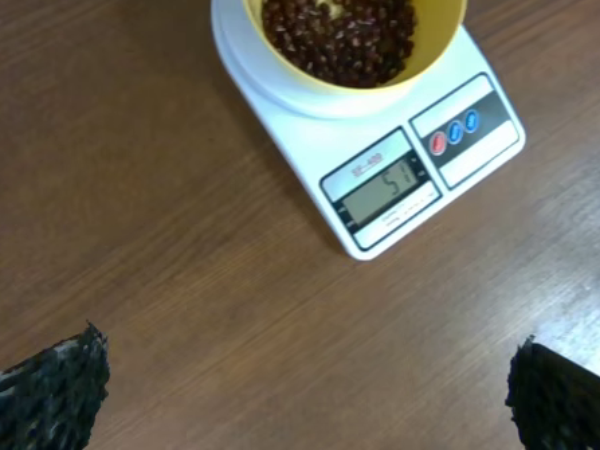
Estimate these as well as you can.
the display left-right relation to gripper = right
the white scale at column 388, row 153 fingertip range = 20.8 centimeters
the display approach depth from the gripper tips = 19.5 centimeters
